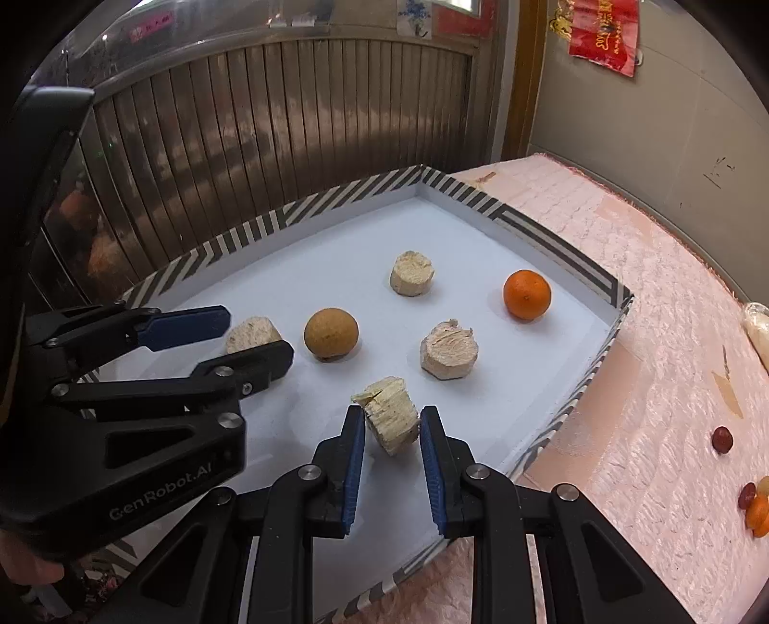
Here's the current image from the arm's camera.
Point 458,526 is six centimetres above the bed.
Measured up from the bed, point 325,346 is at two centimetres.
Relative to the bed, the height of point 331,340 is two centimetres.
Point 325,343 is two centimetres above the bed.
